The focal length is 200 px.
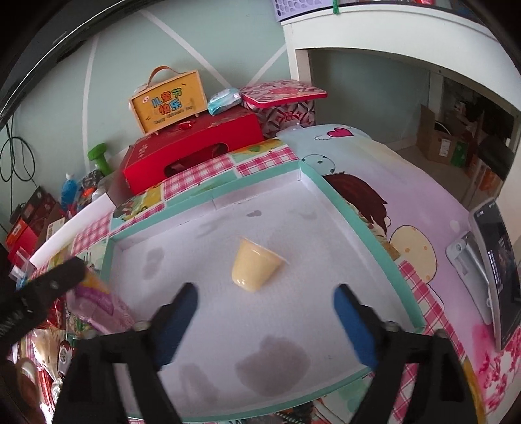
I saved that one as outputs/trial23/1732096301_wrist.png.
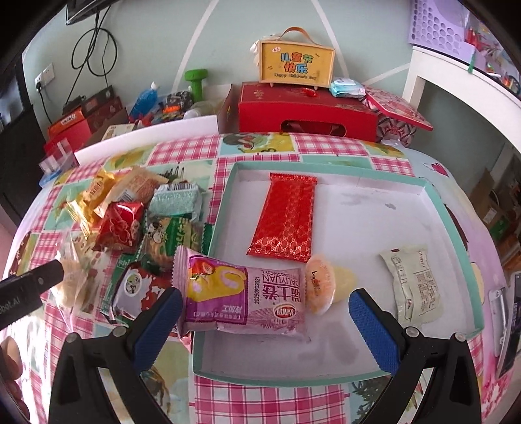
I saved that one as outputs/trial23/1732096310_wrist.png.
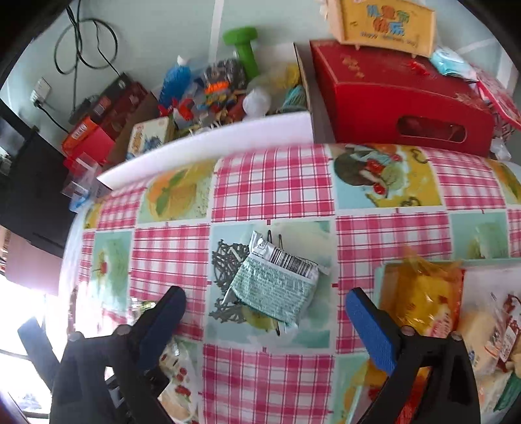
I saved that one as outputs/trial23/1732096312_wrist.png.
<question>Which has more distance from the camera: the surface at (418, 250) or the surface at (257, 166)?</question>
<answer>surface at (257, 166)</answer>
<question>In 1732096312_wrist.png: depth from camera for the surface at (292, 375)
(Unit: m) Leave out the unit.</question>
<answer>0.141</answer>
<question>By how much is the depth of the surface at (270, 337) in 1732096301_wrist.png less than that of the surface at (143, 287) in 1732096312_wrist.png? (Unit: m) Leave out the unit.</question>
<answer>0.063</answer>
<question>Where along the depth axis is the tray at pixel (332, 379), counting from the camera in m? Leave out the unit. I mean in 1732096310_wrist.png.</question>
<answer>0.114</answer>
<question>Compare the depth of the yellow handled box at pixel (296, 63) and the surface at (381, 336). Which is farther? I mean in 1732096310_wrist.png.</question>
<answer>yellow handled box at pixel (296, 63)</answer>
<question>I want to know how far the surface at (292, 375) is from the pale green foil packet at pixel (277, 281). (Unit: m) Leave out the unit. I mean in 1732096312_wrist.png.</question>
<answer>0.089</answer>
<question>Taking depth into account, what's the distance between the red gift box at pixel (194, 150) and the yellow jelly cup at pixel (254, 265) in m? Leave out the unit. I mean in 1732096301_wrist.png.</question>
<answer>0.343</answer>
